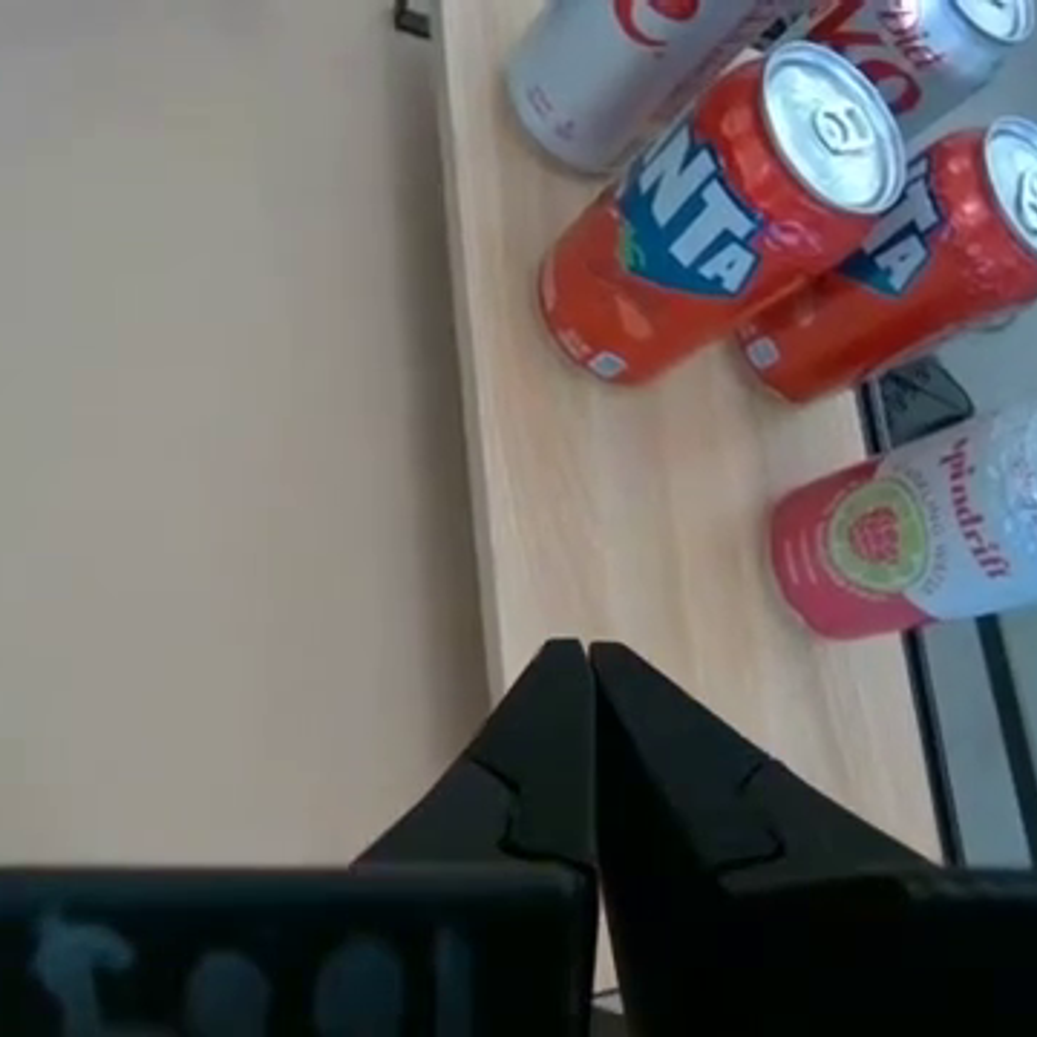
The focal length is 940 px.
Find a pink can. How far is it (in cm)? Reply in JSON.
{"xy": [963, 519], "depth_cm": 29.4}
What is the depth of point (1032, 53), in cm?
255.9
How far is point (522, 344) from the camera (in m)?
0.349
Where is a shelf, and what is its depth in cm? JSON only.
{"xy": [632, 548], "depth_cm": 35.1}
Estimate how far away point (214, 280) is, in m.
0.348
